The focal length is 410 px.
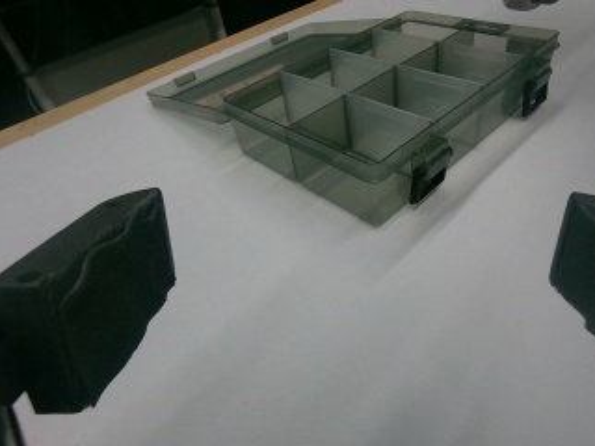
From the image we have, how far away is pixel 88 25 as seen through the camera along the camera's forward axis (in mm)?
1479

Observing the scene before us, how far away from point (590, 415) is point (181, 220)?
0.701 feet

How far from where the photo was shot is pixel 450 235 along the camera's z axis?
0.645 feet

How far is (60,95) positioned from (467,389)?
1.700m

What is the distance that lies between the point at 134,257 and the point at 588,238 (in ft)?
0.284

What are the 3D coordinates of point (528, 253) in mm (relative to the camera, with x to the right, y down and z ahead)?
(108, 14, 179)

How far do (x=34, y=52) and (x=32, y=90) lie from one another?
0.120m

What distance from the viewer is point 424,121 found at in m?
0.203

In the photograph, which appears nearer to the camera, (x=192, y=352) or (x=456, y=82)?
(x=192, y=352)

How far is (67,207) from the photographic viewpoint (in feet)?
0.903

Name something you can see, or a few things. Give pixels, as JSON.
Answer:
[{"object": "open grey-green compartment box", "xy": [376, 103]}]

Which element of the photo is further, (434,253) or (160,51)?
(160,51)

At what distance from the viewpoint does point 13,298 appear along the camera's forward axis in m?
0.062

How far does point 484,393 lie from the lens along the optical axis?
5.37 inches

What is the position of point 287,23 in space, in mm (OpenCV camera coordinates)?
(-12, -261, 529)

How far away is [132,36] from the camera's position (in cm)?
157.6

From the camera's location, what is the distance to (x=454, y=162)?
238 mm

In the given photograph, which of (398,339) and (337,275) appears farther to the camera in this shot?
(337,275)
